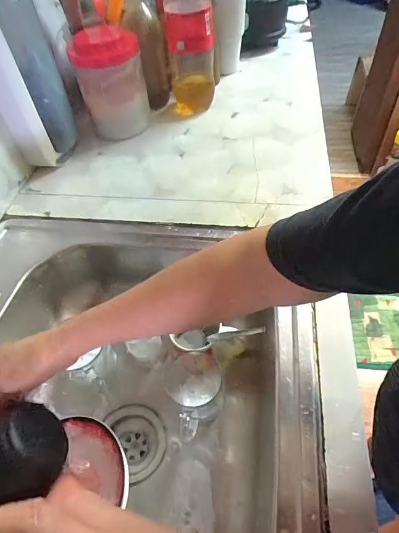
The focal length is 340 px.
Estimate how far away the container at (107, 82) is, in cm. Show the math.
Edges: (96, 25), (129, 138)
True span ≈ 26.9 cm
Span in the image = √((129 - 96)² + (138 - 25)²) = 118 px
Depth = focal length · true span / span in the image = 340 · 26.9 / 118 = 77.5 cm
